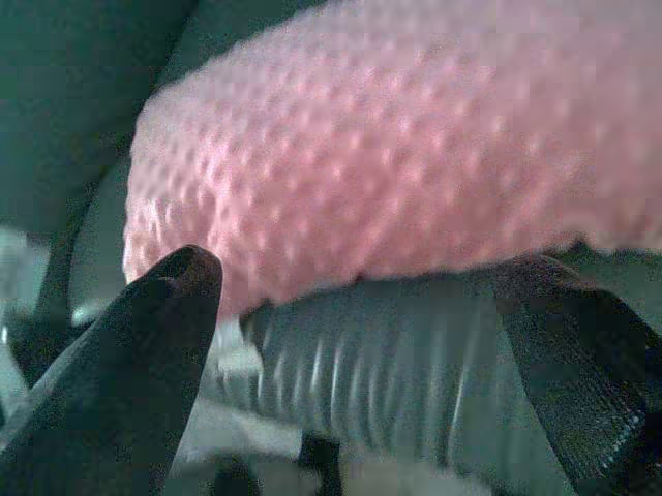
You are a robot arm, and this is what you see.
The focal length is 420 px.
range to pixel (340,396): 27.1cm
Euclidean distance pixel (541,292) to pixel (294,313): 21.7cm
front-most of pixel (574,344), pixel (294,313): pixel (574,344)
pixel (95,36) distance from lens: 44.6cm
